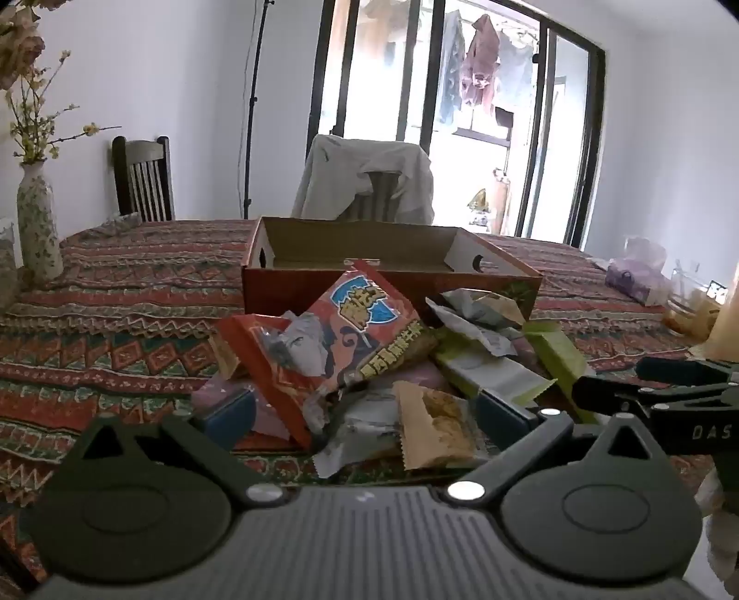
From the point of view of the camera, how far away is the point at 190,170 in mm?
1433

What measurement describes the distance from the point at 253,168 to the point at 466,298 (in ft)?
6.083

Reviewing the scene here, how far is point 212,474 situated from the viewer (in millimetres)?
62

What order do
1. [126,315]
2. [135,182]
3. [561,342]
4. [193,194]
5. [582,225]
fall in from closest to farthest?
1. [561,342]
2. [126,315]
3. [135,182]
4. [193,194]
5. [582,225]

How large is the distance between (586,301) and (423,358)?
425 mm

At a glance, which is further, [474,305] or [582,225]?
[582,225]

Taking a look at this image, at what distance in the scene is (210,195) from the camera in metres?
1.805

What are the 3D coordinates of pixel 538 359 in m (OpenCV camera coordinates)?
(0.156, 0.047, 0.285)

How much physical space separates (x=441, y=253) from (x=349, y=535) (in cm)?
55.6

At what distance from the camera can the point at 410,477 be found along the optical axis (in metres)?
0.194

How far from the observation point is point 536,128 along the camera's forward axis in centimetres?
211.1

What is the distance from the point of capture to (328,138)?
4.005 ft

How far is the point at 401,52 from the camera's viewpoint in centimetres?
195.4

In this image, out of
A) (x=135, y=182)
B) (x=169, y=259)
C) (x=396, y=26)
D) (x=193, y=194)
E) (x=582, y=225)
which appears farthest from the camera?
(x=582, y=225)

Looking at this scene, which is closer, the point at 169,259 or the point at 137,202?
the point at 169,259

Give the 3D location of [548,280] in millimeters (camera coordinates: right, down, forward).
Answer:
(341, -51, 587)

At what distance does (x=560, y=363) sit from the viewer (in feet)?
0.834

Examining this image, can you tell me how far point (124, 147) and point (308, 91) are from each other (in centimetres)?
140.4

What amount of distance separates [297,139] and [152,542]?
2118 millimetres

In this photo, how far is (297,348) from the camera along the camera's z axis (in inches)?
8.02

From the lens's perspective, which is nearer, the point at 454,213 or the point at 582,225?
the point at 582,225

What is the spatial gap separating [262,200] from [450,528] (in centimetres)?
205.1

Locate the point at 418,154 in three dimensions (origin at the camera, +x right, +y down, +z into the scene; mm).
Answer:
(204, -603, 1260)
